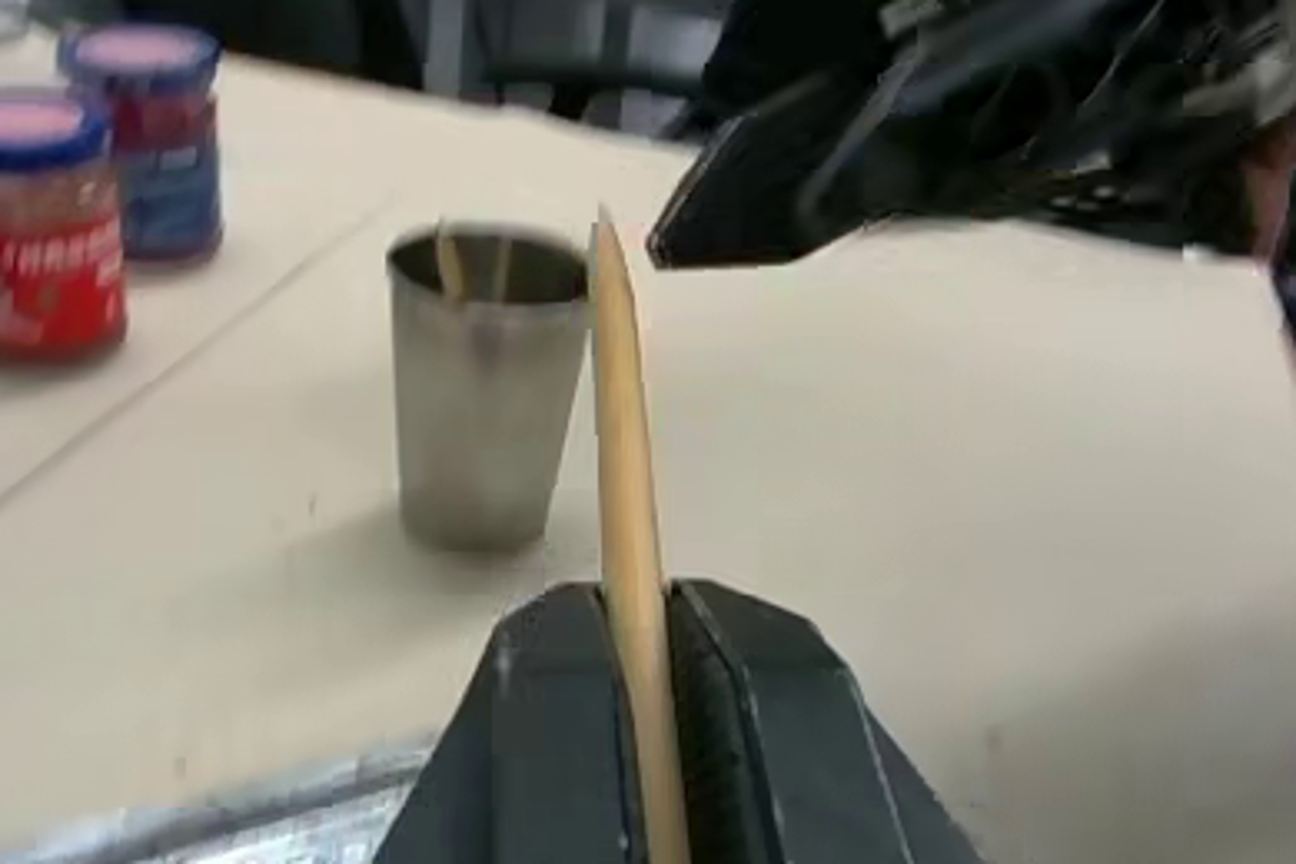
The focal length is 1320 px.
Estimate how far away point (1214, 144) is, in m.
0.223
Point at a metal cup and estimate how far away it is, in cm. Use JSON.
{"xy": [490, 360], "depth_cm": 36.1}
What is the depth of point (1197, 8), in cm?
20.2
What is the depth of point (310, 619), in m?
0.361
